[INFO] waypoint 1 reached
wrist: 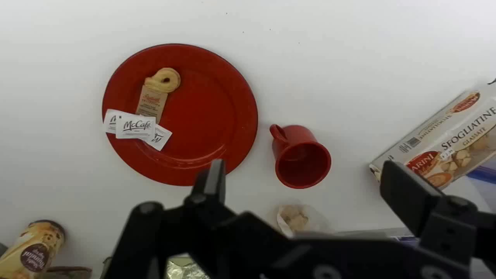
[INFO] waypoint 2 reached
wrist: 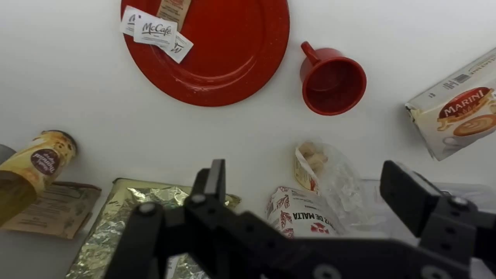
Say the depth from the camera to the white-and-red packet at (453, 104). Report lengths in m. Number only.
0.446
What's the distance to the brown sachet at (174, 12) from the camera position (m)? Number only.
0.439
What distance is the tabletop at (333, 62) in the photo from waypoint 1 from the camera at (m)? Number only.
0.471
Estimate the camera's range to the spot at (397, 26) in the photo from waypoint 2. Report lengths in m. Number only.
0.445
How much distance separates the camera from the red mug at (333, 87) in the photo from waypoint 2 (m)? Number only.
0.498
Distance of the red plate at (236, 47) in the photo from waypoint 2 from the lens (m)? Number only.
0.465
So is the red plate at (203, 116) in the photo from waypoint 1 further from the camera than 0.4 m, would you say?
yes
